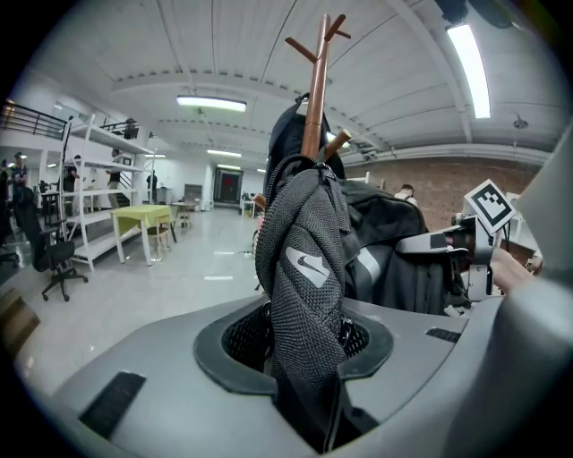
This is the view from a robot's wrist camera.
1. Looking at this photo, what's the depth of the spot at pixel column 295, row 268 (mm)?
75
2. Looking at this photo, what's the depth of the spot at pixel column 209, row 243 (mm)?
2543
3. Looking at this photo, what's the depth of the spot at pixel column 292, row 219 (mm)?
87
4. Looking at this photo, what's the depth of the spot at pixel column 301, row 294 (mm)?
68
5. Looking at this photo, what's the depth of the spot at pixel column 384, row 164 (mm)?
2867
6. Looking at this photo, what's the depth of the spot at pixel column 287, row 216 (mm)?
86
